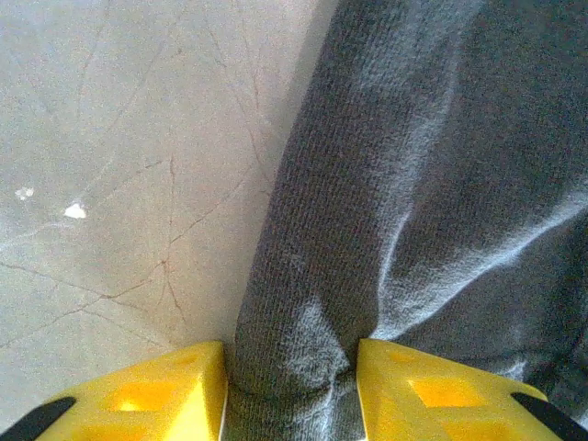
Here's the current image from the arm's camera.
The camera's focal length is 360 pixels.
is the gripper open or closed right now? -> it's partly open, with a gap between its two fingers where the material sits.
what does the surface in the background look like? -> it's a pale, greyish-beige surface with thin cracks running across it and a couple of small white chips.
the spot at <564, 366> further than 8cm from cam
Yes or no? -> yes
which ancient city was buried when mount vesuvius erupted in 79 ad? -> pompeii
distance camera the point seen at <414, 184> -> 8.0cm
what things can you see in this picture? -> there's a dark grey piece of fabric and two yellow gripper fingers over a pale, cracked surface.
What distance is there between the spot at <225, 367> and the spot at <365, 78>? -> 7.4cm
